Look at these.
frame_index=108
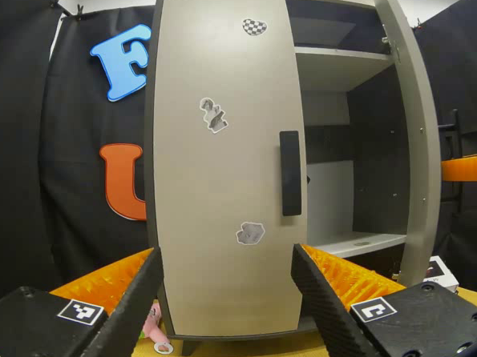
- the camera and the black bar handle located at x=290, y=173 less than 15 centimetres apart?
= nope
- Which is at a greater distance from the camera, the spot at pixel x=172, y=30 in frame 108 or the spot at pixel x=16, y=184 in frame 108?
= spot at pixel x=16, y=184 in frame 108
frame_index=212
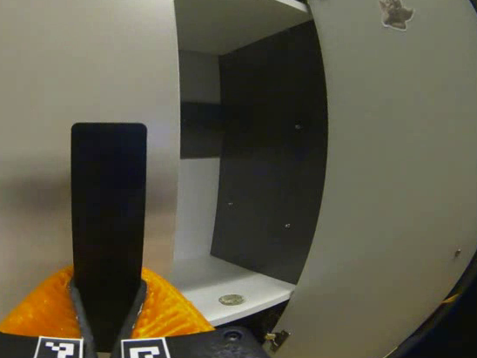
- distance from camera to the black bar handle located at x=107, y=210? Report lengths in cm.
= 10.4
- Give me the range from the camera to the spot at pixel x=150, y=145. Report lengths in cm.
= 16.9
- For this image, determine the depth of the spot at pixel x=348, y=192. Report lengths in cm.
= 31.3
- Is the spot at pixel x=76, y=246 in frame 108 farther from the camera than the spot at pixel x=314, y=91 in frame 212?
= yep
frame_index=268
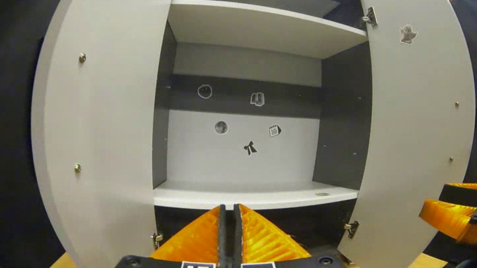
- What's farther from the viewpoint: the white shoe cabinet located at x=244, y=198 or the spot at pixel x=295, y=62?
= spot at pixel x=295, y=62
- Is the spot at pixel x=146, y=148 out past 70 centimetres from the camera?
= nope
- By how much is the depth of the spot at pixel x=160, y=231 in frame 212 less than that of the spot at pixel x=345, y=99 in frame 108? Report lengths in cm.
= 47.0
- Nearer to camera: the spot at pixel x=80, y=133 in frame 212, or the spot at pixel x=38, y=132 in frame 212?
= spot at pixel x=80, y=133 in frame 212
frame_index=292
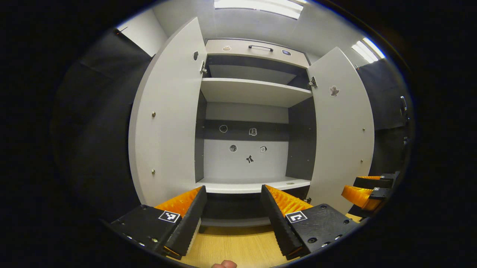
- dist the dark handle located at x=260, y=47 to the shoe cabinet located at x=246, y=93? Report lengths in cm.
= 25.4
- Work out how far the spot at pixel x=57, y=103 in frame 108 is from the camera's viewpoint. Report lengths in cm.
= 68.8
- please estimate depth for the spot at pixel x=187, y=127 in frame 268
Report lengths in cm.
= 58.5
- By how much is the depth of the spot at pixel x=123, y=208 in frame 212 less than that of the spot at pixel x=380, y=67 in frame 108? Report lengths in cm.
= 34.1
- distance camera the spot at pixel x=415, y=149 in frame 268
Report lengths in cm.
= 27.5
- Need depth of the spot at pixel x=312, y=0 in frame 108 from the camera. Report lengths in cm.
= 39.7
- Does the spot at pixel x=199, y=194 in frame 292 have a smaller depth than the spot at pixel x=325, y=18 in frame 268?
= yep
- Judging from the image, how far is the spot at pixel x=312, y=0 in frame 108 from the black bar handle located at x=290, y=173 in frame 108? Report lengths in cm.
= 41.5
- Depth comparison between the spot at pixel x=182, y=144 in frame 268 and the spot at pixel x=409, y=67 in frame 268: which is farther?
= spot at pixel x=182, y=144 in frame 268
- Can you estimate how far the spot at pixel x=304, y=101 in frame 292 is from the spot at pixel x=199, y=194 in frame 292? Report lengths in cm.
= 55.1
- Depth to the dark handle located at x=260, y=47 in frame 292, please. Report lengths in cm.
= 36.2
